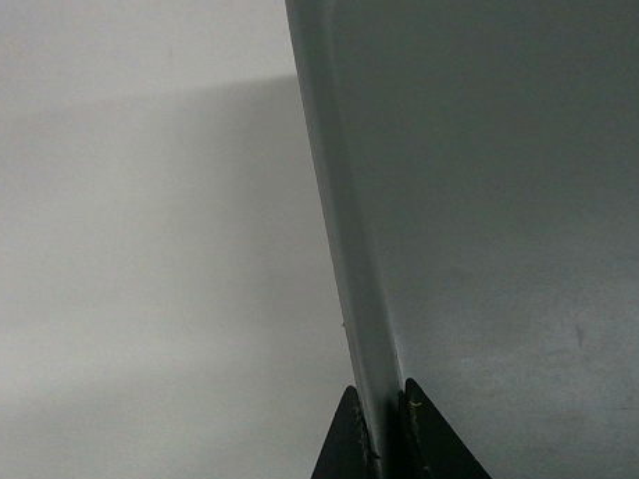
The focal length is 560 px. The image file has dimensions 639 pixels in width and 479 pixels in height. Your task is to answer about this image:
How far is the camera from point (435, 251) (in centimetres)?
11.7

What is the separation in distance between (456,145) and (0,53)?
18.2cm

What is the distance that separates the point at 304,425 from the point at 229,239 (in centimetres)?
6.3

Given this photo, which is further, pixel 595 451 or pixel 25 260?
pixel 25 260

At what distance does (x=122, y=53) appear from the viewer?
0.714 feet

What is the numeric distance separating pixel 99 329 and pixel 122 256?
0.025 m

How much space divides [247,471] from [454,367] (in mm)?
71

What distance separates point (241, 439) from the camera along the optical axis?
0.149m

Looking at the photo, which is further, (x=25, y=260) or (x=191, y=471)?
(x=25, y=260)

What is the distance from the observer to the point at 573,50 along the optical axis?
0.138 meters

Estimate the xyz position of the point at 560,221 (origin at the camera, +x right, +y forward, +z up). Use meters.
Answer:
(0.052, 0.120, 0.004)

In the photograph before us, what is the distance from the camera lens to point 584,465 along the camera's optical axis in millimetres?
97

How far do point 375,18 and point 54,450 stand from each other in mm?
141

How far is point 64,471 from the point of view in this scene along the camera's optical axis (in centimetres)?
14.7

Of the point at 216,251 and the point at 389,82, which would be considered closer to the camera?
the point at 389,82

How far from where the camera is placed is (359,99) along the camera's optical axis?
0.435ft

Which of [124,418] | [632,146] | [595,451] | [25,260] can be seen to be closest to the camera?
[595,451]

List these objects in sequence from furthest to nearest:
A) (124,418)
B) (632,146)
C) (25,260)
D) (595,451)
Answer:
(25,260)
(124,418)
(632,146)
(595,451)

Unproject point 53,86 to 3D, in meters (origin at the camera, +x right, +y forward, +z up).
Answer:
(-0.098, 0.211, 0.056)

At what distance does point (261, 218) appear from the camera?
7.12 inches

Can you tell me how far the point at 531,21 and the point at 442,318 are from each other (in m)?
0.080

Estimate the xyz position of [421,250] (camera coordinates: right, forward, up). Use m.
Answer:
(0.021, 0.117, -0.002)

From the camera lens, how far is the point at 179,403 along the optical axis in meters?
0.154
